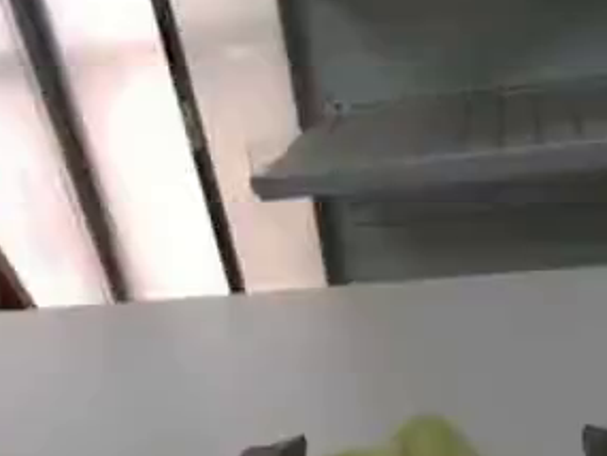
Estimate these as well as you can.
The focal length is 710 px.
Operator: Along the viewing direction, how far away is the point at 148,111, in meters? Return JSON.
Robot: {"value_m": 1.795}
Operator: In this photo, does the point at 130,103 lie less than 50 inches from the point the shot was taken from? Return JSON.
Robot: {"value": false}
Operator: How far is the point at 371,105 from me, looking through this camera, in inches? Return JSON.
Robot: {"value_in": 53.8}
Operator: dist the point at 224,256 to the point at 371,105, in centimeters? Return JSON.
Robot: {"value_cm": 50.2}
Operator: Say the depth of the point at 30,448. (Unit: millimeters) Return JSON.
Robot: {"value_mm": 375}
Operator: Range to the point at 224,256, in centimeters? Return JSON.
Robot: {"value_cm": 102.0}
